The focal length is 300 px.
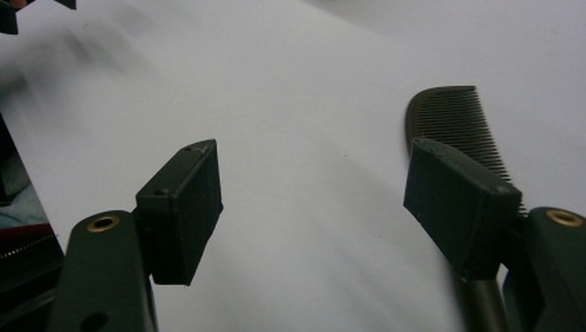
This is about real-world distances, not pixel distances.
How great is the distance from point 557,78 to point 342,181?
0.526ft

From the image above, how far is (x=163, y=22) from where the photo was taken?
13.49 inches

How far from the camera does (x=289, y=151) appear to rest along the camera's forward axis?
0.216 metres

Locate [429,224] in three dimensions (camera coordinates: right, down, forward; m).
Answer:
(0.042, 0.018, 0.093)

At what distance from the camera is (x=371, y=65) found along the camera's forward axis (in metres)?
0.240

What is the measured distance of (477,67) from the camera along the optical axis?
0.713 feet

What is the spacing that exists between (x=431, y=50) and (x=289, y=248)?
18.7 cm

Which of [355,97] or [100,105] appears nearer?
[355,97]

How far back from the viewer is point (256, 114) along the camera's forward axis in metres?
0.241

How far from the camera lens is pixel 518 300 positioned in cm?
6.7

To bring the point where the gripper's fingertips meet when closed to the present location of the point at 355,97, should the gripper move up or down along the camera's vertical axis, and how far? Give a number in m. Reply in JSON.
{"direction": "up", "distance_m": 0.058}

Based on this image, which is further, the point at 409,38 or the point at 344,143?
the point at 409,38

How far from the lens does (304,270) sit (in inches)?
6.81

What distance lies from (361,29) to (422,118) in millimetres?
110

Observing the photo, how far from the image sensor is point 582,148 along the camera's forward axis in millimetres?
173

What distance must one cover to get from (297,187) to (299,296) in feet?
0.221

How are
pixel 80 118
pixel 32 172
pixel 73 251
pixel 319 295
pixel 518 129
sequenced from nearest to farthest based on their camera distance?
1. pixel 73 251
2. pixel 319 295
3. pixel 518 129
4. pixel 32 172
5. pixel 80 118

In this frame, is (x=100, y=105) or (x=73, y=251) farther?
(x=100, y=105)

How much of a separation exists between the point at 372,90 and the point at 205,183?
17.4cm

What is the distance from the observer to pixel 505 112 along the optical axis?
19.5 cm

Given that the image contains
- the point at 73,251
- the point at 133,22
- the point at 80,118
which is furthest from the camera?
the point at 133,22

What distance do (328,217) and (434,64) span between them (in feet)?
0.475

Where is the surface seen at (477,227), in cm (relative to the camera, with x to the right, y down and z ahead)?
(4.6, 1.5, 7.4)

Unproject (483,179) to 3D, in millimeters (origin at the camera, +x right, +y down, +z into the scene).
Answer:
(49, 3, 76)

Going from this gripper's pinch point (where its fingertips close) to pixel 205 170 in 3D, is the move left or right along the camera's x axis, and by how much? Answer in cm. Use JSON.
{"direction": "left", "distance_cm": 3.5}

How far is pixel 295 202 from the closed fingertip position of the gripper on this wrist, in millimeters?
85

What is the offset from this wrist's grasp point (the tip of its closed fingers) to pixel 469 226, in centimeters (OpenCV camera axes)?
(3.6, 0.9, -3.6)
